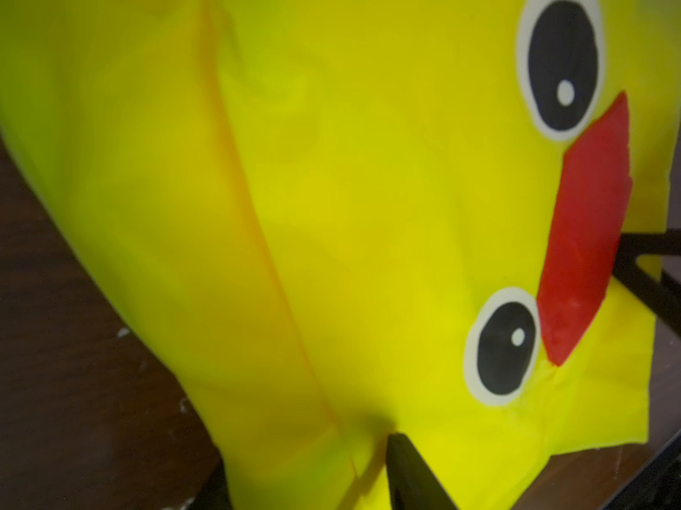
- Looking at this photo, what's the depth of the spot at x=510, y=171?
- 11.7 cm.
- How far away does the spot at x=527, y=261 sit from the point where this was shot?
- 12.9 cm.
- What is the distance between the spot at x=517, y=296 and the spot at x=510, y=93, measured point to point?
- 7.6 cm.
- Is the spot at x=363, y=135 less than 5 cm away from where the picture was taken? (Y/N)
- N.
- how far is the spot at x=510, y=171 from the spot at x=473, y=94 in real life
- 3.3 cm.
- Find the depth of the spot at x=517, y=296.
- 12.9 cm.
